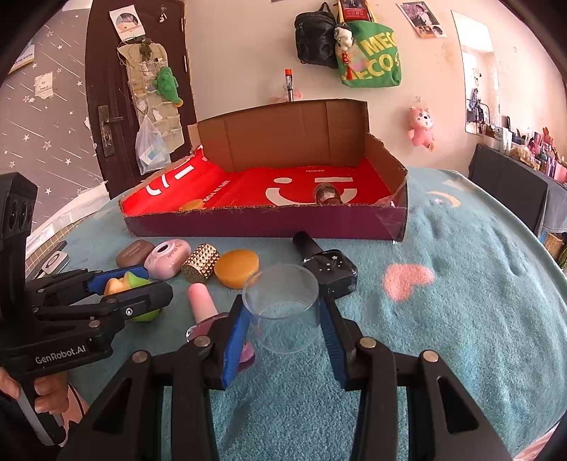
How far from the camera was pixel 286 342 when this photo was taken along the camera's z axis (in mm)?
104

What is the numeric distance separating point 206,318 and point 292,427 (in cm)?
8.6

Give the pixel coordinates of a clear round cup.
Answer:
(284,305)

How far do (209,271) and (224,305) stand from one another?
3.6cm

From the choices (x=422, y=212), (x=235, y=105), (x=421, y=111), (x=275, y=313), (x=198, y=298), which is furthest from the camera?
(x=235, y=105)

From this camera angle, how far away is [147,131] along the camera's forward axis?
0.829 metres

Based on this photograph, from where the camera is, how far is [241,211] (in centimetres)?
20.1

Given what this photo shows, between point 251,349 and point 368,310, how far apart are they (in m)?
0.082

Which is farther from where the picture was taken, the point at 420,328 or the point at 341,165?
the point at 341,165

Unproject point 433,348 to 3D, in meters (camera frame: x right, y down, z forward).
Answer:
(0.093, 0.064, 0.100)

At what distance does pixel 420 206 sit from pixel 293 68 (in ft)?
3.860

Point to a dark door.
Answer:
(117, 106)

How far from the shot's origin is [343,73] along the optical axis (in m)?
0.781

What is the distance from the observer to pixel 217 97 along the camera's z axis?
3.707 ft

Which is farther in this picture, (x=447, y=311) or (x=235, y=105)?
(x=235, y=105)

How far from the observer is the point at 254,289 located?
0.104m

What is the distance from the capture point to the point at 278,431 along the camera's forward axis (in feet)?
0.262

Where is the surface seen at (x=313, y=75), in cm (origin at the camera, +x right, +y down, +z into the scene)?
(16.2, -95.3, 93.0)

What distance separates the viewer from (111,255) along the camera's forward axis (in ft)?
0.790
